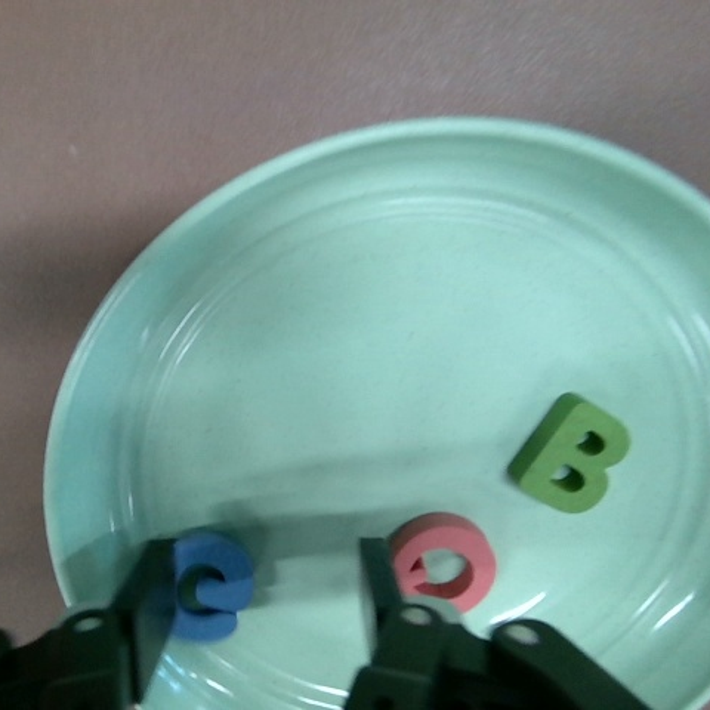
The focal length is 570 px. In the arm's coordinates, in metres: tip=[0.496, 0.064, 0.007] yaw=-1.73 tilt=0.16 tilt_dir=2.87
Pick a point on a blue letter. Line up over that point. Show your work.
Blue letter: pixel (209, 585)
Going straight down, the gripper lands at: (268, 545)
Error right in the image ≈ -0.017 m
Error up in the image ≈ -0.007 m
Image right, in the arm's axes = (cos(yaw), sin(yaw)) = (cos(-1.73), sin(-1.73)) = (-0.159, -0.987)
Image up, in the arm's axes = (-sin(yaw), cos(yaw)) = (0.987, -0.159)
Move = error right × image right + error up × image up = -0.017 × (-0.159, -0.987) + (-0.007) × (0.987, -0.159) = (-0.004, 0.018) m
Target = tip + move = (0.496, 0.064) + (-0.004, 0.018) = (0.492, 0.082) m
Distance to move = √((-0.004)² + 0.018²) = 0.018 m
Lined up to begin with (within 0.02 m)? 0.018 < 0.02, so yes
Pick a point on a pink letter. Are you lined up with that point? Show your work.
Pink letter: pixel (447, 559)
Going straight down, the gripper lands at: (268, 545)
Error right in the image ≈ 0.055 m
Error up in the image ≈ -0.005 m
Image right, in the arm's axes = (cos(yaw), sin(yaw)) = (cos(-1.73), sin(-1.73)) = (-0.159, -0.987)
Image up, in the arm's axes = (-sin(yaw), cos(yaw)) = (0.987, -0.159)
Move = error right × image right + error up × image up = 0.055 × (-0.159, -0.987) + (-0.005) × (0.987, -0.159) = (-0.014, -0.053) m
Target = tip + move = (0.496, 0.064) + (-0.014, -0.053) = (0.482, 0.011) m
Distance to move = √((-0.014)² + (-0.053)²) = 0.055 m
Lined up (within 0.02 m)? 0.055 ≥ 0.02, so no
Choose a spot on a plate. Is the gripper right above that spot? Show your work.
Plate: pixel (419, 340)
Going straight down, the gripper lands at: (268, 545)
Error right in the image ≈ 0.042 m
Error up in the image ≈ 0.064 m
Image right, in the arm's axes = (cos(yaw), sin(yaw)) = (cos(-1.73), sin(-1.73)) = (-0.159, -0.987)
Image up, in the arm's axes = (-sin(yaw), cos(yaw)) = (0.987, -0.159)
Move = error right × image right + error up × image up = 0.042 × (-0.159, -0.987) + 0.064 × (0.987, -0.159) = (0.056, -0.052) m
Target = tip + move = (0.496, 0.064) + (0.056, -0.052) = (0.552, 0.012) m
Distance to move = √(0.056² + (-0.052)²) = 0.076 m
Lined up (within 0.02 m)? 0.076 ≥ 0.02, so no
